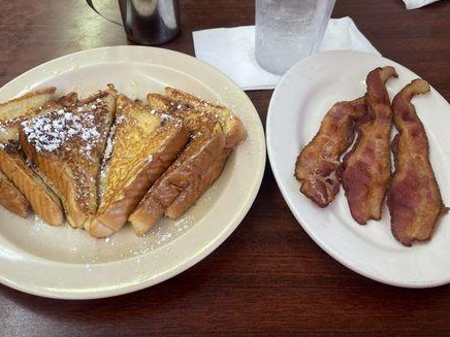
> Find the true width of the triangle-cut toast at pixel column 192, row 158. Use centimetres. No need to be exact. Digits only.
9
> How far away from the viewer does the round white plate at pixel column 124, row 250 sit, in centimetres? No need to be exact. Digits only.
46
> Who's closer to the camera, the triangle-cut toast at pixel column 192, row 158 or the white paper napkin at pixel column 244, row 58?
triangle-cut toast
